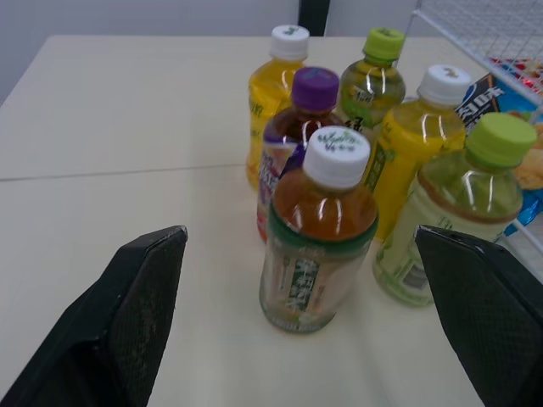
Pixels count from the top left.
> How far apart are the lime cap near x=501, y=140 and the white screw cap near x=336, y=158 in real space, point to point?
1. 10 centimetres
2. 20 centimetres
3. 41 centimetres
4. 86 centimetres
1
> What's the distance to the white screw cap near x=336, y=158 from the camera position?
1. 16 centimetres
2. 34 centimetres
1
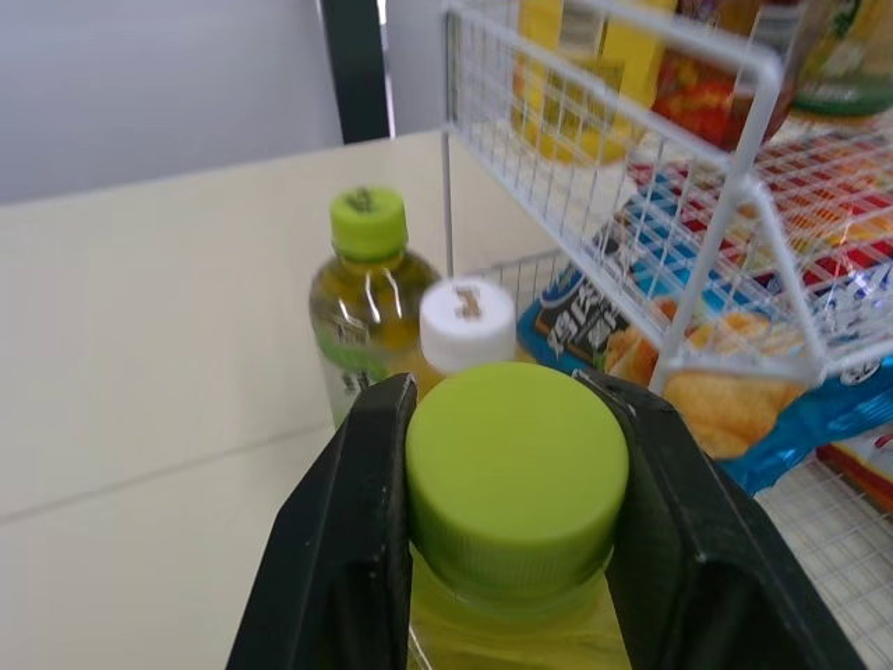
> What's the distance to the lime cap near x=367, y=215 from the camera position?
1. 21 centimetres
2. 37 centimetres
1
